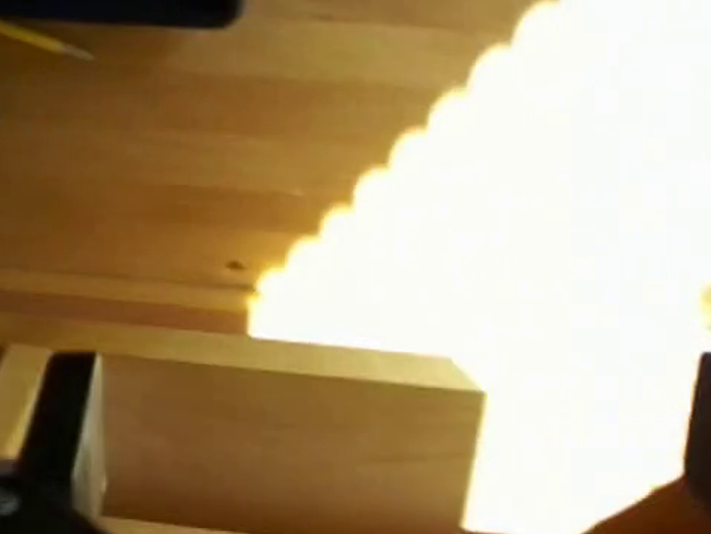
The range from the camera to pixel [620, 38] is 48.7 cm.
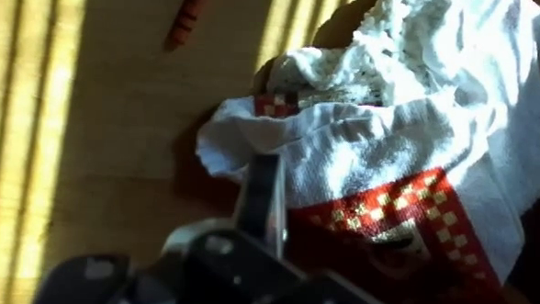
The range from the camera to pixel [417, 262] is 40.3 cm.
